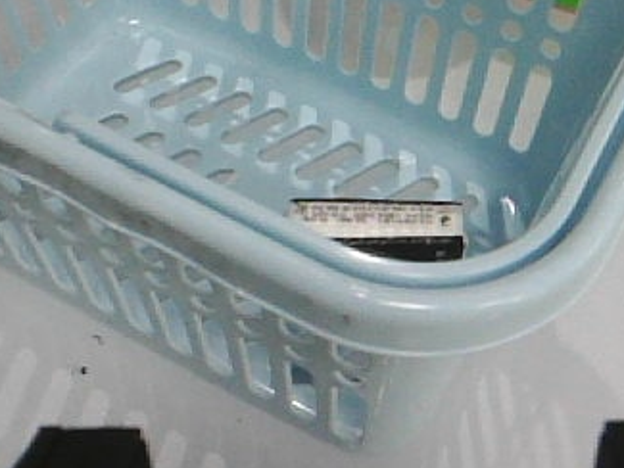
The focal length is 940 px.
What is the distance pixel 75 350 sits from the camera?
1.375ft

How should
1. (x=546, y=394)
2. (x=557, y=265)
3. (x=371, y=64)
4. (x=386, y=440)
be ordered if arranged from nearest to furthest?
(x=557, y=265) → (x=386, y=440) → (x=546, y=394) → (x=371, y=64)

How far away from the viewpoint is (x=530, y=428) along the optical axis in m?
0.404

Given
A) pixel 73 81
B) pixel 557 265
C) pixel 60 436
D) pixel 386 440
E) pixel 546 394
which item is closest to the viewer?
pixel 60 436

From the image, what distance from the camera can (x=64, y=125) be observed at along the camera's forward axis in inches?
9.84

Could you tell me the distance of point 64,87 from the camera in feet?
1.615

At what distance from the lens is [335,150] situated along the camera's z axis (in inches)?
18.74

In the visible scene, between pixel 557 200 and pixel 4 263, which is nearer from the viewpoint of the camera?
pixel 557 200

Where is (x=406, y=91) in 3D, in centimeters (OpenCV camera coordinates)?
(4.6, -7.0, 46.3)

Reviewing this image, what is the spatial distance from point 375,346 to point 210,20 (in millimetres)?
311

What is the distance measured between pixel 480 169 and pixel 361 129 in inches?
2.53

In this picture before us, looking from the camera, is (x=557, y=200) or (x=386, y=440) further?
(x=386, y=440)

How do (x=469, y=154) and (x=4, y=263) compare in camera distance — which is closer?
(x=4, y=263)

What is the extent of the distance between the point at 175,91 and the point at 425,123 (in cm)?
13.1

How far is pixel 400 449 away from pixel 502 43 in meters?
0.181

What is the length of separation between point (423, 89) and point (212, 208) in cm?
24.4

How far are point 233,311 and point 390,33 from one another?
0.641 ft

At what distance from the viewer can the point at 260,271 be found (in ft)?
0.758

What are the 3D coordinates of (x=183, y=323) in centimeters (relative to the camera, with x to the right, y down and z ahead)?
(-5.2, 3.6, 38.6)

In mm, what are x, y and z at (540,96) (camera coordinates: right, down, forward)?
(107, -64, 440)

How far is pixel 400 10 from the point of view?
1.425ft

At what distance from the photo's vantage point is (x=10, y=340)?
42.1cm

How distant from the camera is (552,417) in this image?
40.7 cm
